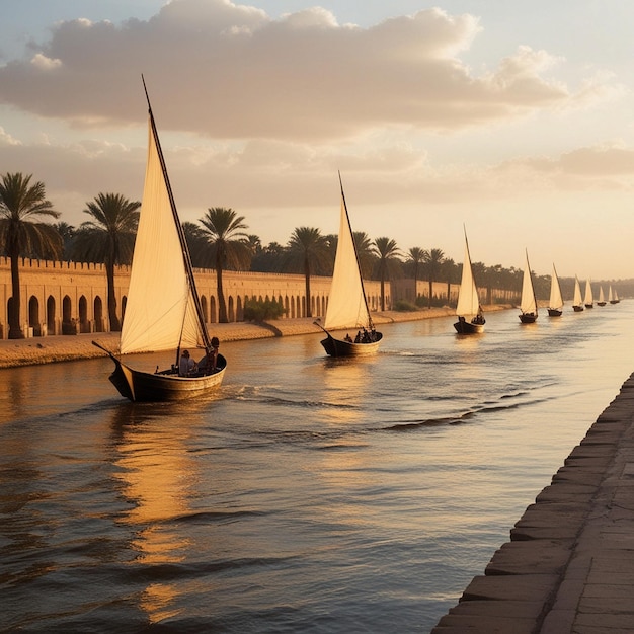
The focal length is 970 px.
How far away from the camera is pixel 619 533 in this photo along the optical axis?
309 inches

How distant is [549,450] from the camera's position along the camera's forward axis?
55.5 ft

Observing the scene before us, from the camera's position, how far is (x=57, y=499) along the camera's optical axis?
13.0 metres

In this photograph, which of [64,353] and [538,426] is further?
[64,353]

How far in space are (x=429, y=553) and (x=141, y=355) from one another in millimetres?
39062

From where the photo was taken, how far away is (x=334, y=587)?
28.2 feet

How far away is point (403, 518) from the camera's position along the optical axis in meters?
11.5

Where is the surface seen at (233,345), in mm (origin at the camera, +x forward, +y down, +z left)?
(56406, 1685, 4877)

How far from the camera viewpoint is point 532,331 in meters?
78.5

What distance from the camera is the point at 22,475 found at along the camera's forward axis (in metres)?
15.0

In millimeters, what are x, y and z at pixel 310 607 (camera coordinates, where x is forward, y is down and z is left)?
(8047, 2416, 55)

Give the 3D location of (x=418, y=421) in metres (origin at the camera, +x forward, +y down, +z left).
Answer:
(21.75, 2.36, -2.29)

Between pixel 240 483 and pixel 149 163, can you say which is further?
pixel 149 163

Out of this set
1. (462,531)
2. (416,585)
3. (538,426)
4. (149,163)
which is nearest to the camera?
(416,585)

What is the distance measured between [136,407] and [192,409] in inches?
61.9

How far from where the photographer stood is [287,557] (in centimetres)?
968

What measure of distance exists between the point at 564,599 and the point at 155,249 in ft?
68.4

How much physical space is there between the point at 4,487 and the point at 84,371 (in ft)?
77.1

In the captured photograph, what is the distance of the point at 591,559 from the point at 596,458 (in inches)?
212

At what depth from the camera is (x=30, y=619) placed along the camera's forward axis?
7879 mm

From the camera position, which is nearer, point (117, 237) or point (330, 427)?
point (330, 427)

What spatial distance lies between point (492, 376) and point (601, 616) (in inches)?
1176

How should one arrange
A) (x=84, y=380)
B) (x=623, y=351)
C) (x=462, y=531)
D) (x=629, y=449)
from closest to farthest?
(x=462, y=531), (x=629, y=449), (x=84, y=380), (x=623, y=351)
